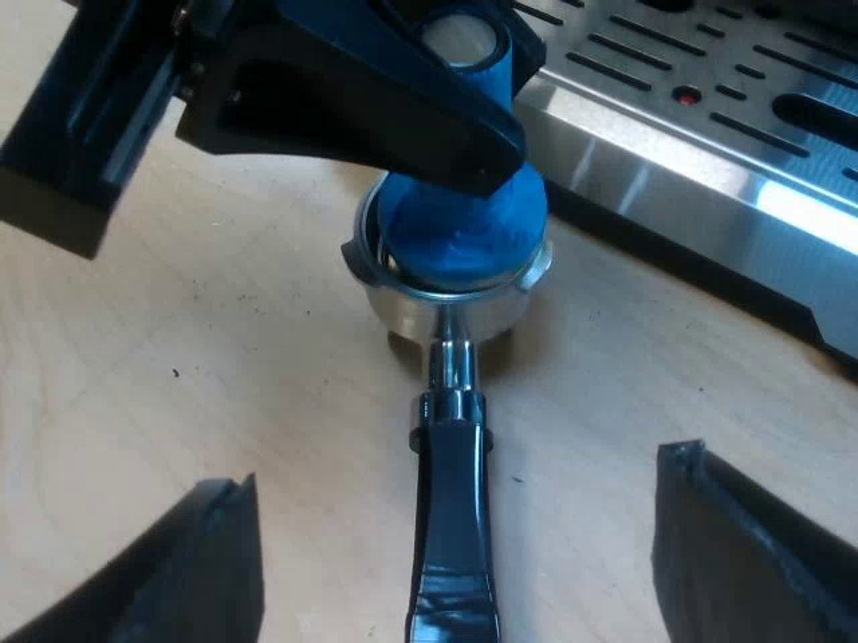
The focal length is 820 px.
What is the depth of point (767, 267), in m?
0.283
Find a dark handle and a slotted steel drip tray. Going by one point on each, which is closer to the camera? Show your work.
Dark handle: pixel (453, 608), depth ~ 22.0 cm
Slotted steel drip tray: pixel (701, 119), depth ~ 29.4 cm
Comparison: 22.0 < 29.4
Closer: dark handle
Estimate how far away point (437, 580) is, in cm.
22.4
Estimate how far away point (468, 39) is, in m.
0.197
